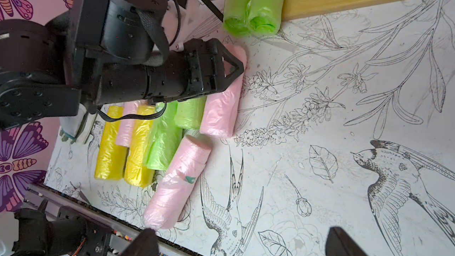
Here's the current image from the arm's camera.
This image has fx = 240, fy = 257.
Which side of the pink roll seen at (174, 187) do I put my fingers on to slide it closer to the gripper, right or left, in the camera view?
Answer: left
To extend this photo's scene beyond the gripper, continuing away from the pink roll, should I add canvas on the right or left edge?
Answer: right
